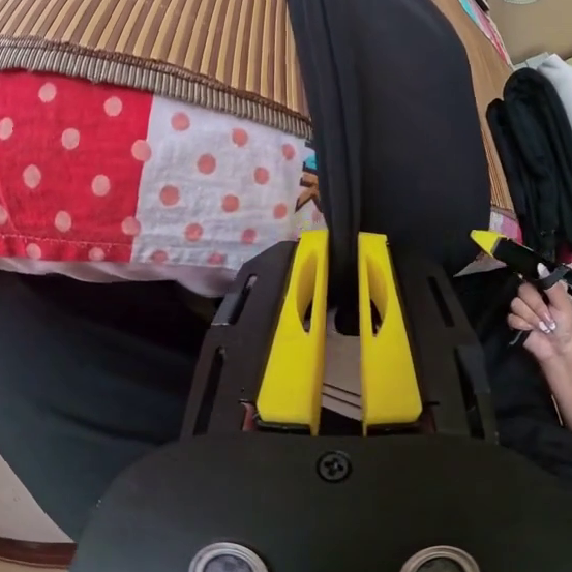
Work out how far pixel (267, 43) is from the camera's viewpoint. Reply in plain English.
In this image, the depth of pixel (267, 43) is roughly 150 millimetres.
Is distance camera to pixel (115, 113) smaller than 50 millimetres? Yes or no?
No.
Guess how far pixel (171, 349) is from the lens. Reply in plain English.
The depth at pixel (171, 349) is 221 millimetres.
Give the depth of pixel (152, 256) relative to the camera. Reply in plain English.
The distance between the lens and pixel (152, 256) is 153 millimetres.
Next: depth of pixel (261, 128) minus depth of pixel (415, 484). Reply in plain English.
From the camera, pixel (261, 128) is more distant than pixel (415, 484) by 106 millimetres.
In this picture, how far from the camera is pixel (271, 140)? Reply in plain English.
The depth of pixel (271, 140) is 157 millimetres.
